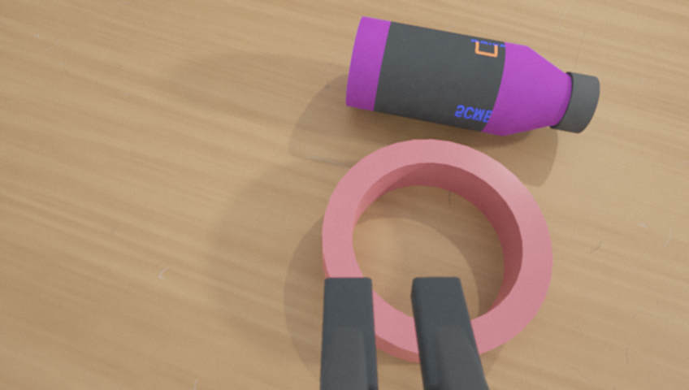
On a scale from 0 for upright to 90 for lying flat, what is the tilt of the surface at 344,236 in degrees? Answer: 90 degrees
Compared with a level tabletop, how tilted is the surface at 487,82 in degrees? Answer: 37 degrees
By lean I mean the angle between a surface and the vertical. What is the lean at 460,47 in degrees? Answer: 89 degrees
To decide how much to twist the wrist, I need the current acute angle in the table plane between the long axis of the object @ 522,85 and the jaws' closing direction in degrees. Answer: 12 degrees
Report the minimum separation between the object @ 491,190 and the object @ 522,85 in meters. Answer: 0.015 metres
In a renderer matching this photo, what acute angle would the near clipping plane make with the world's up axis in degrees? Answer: 64 degrees
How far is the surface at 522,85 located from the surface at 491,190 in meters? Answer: 0.052 metres
